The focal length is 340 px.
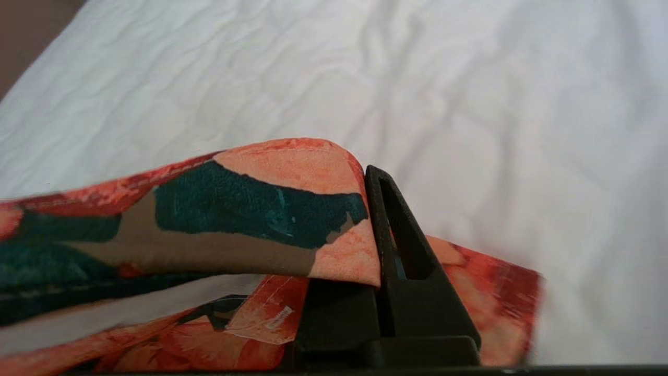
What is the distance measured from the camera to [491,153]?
0.227 metres

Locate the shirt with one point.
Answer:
(250, 208)

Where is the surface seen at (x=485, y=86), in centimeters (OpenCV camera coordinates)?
(11.0, -7.5, 24.5)

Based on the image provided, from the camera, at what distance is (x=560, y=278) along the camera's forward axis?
0.601 ft

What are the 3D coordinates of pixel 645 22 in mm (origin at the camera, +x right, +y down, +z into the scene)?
(201, -108, 216)

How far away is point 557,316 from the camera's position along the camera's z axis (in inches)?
7.00

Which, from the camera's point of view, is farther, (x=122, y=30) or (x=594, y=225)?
(x=122, y=30)

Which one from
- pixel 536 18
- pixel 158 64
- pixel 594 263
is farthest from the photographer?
pixel 158 64

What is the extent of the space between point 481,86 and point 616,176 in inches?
4.06

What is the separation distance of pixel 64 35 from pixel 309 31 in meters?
0.496

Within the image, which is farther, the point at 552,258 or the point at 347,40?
the point at 347,40

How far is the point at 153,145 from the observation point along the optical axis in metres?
0.371

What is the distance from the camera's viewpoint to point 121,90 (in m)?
0.440

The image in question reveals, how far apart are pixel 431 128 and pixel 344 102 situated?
8.3 cm

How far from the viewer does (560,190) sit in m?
0.198

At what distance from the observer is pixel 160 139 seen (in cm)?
37.0

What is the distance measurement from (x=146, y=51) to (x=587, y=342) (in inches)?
21.20

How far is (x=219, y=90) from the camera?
14.45 inches
